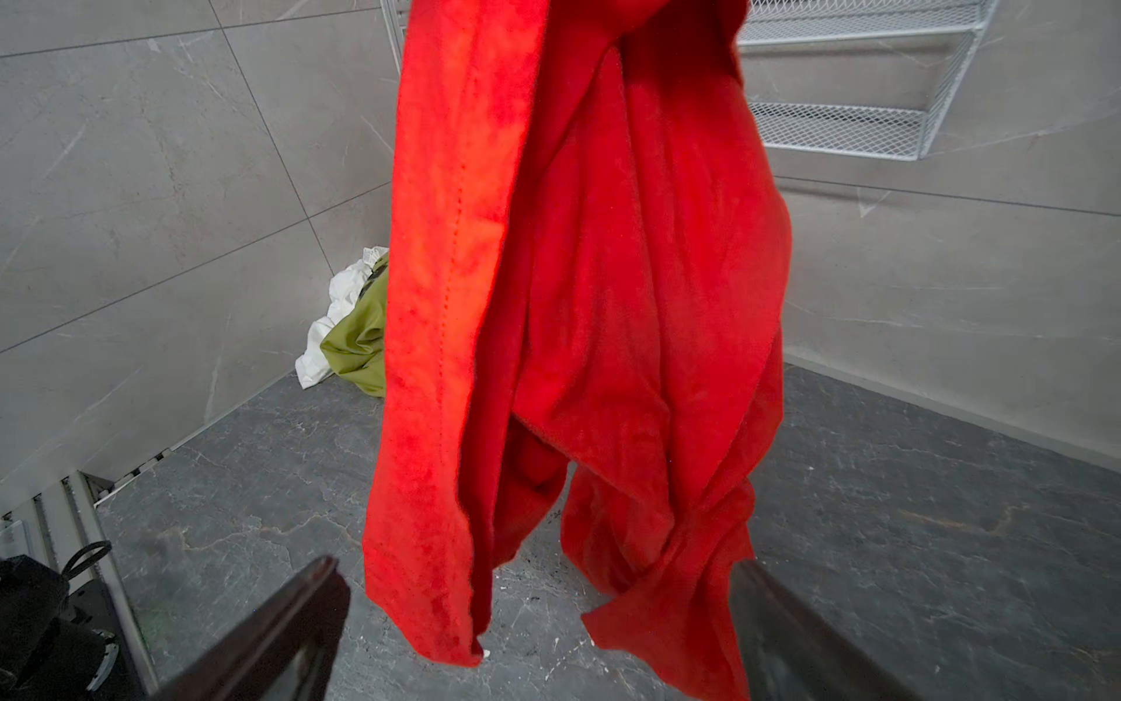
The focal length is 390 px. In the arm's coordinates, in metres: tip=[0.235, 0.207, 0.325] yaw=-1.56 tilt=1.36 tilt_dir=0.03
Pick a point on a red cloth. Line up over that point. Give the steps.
Red cloth: at (593, 222)
Spot straight below the gripper: below the picture
Offset right in the picture: about 0.024 m
Offset up in the picture: about 0.083 m
Picture right, in the arm's axes = (cos(yaw), sin(yaw)) = (cos(-1.56), sin(-1.56)) = (0.011, -1.000)
Picture up, in the arm's axes = (-sin(yaw), cos(yaw)) = (1.000, 0.011)
Move = offset right * picture right + offset up * picture up = 0.024 * (0.011, -1.000) + 0.083 * (1.000, 0.011) = (0.083, -0.023) m
New position = tip + move = (0.235, 0.207) + (0.083, -0.023) = (0.318, 0.184) m
Distance to move = sqrt(0.083^2 + (-0.023)^2) = 0.086 m
Lined up to begin with (within 0.02 m)? 0.086 >= 0.02, so no
